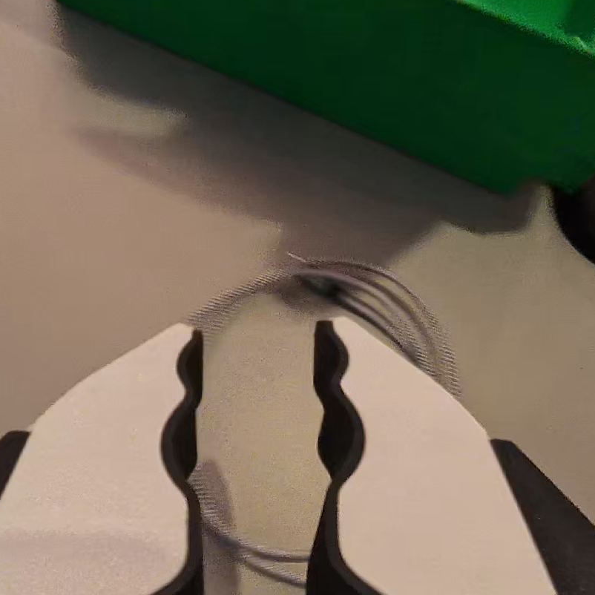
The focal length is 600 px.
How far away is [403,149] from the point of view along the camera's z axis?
1.069 feet

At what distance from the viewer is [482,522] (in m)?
0.077

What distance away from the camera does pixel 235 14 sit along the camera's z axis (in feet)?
0.938

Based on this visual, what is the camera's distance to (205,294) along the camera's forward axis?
0.931 ft

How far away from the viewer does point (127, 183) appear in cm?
30.0

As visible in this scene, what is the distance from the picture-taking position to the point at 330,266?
29.8cm

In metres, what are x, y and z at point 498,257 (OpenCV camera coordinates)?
(0.101, -0.017, 0.314)

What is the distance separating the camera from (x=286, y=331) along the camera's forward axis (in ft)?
0.926

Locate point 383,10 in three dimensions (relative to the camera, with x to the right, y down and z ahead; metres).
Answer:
(0.032, -0.109, 0.250)

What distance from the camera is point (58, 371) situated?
259mm

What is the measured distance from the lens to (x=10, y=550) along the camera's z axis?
69 mm
